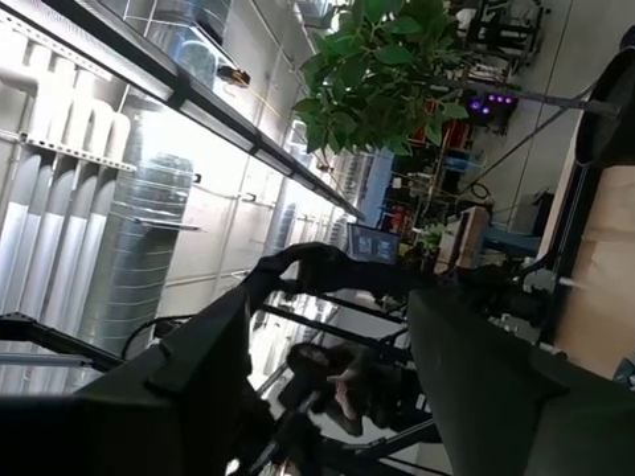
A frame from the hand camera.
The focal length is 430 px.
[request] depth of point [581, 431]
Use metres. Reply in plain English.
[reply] Point [581, 431] is at a depth of 0.05 m.
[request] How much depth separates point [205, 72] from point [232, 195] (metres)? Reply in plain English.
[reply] The front-to-back separation from point [205, 72] back to point [232, 195] is 1.16 m.
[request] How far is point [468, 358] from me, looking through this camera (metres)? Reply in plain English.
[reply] From where the picture was taken, point [468, 358] is about 0.08 m away.
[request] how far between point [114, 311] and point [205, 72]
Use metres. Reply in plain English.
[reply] Point [114, 311] and point [205, 72] are 1.75 m apart.
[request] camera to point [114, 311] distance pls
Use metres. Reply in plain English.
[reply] The camera is separated from point [114, 311] by 2.59 m.
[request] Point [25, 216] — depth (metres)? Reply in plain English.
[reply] Point [25, 216] is at a depth of 1.96 m.
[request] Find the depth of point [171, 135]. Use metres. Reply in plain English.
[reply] The z-distance from the camera to point [171, 135] is 2.74 m.
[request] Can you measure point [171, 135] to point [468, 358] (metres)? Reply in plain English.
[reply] In the real scene, point [171, 135] and point [468, 358] are separated by 2.92 m, point to point.
